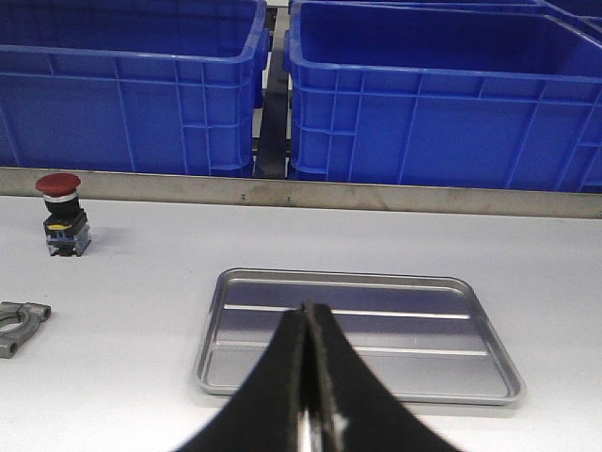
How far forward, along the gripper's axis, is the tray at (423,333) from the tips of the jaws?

Something like 23 cm.

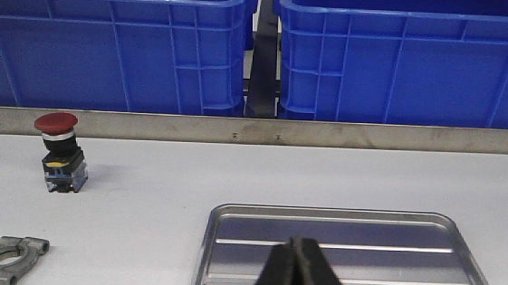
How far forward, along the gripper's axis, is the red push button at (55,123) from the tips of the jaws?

Something like 32 cm.

